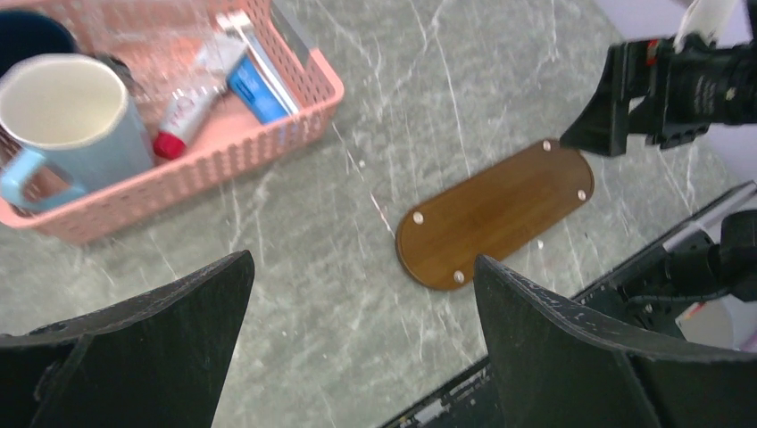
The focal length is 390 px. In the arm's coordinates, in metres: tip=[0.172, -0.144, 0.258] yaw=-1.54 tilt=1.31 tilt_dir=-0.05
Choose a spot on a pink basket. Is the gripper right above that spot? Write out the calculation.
Pink basket: at (237, 144)
Where the gripper would land: (298, 333)
Gap right in the image ≈ -0.075 m
Gap up in the image ≈ 0.155 m
Image right, in the arm's axes = (cos(yaw), sin(yaw)) = (cos(-1.54), sin(-1.54)) = (0.031, -1.000)
Image up, in the arm's axes = (-sin(yaw), cos(yaw)) = (1.000, 0.031)
Move = gap right × image right + gap up × image up = -0.075 × (0.031, -1.000) + 0.155 × (1.000, 0.031) = (0.153, 0.080) m
New position = tip + move = (0.172, -0.144) + (0.153, 0.080) = (0.325, -0.064) m
Distance to move = √(0.153² + 0.080²) = 0.173 m
Lined up (within 0.02 m)? 0.173 ≥ 0.02, so no
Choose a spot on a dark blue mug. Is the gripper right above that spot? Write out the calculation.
Dark blue mug: at (35, 36)
Where the gripper would land: (298, 333)
Gap right in the image ≈ -0.255 m
Gap up in the image ≈ 0.231 m
Image right, in the arm's axes = (cos(yaw), sin(yaw)) = (cos(-1.54), sin(-1.54)) = (0.031, -1.000)
Image up, in the arm's axes = (-sin(yaw), cos(yaw)) = (1.000, 0.031)
Move = gap right × image right + gap up × image up = -0.255 × (0.031, -1.000) + 0.231 × (1.000, 0.031) = (0.223, 0.262) m
New position = tip + move = (0.172, -0.144) + (0.223, 0.262) = (0.395, 0.118) m
Distance to move = √(0.223² + 0.262²) = 0.344 m
Lined up (within 0.02 m)? 0.344 ≥ 0.02, so no
